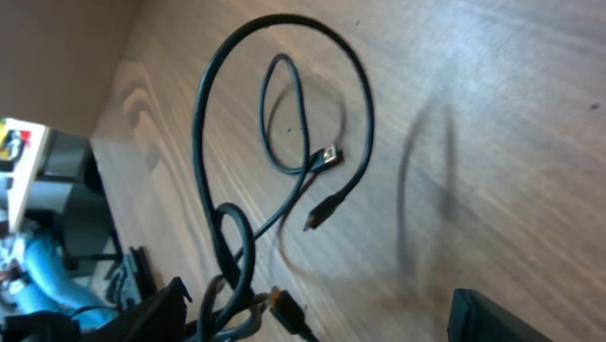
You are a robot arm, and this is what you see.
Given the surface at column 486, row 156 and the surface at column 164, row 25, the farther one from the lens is the surface at column 164, row 25.
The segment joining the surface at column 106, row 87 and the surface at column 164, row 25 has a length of 247mm.
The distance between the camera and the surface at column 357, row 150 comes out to 294mm.
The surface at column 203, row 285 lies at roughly 427mm from the camera.
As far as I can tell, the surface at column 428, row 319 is 233mm from the camera.
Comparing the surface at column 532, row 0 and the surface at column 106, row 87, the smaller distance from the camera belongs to the surface at column 532, row 0.
